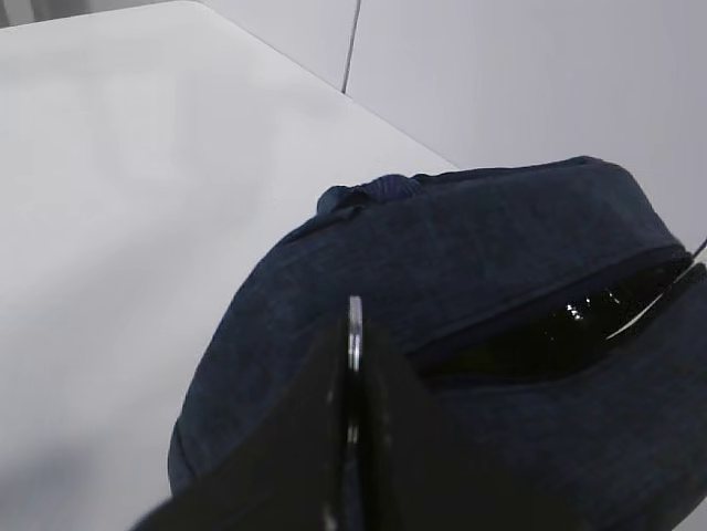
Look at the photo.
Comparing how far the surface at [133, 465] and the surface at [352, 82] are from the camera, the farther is the surface at [352, 82].
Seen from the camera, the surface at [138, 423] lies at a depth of 32.4 centimetres.
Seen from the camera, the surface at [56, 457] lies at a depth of 30.3 centimetres.
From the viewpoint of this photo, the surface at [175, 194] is 47.5 centimetres away.
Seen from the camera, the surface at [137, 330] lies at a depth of 37.0 centimetres.
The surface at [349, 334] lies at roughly 10.9 centimetres from the camera.
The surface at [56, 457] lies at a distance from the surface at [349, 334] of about 27.4 centimetres.
